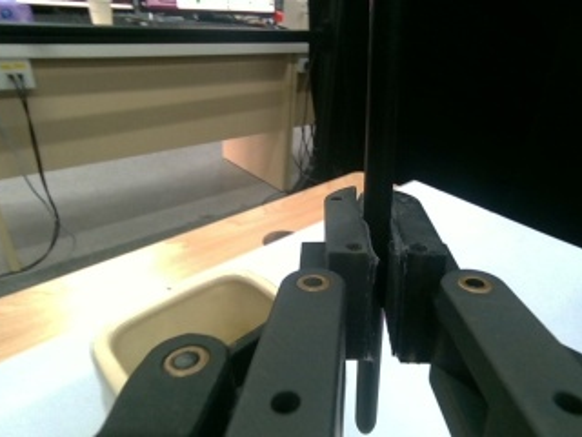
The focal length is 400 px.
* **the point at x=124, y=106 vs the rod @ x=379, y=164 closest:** rod @ x=379, y=164
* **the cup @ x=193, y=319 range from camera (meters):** 0.21
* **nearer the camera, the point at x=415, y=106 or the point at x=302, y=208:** point at x=302, y=208
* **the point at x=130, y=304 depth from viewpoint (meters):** 0.37
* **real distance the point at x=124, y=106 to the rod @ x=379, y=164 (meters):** 1.49
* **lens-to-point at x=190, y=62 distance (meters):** 1.46
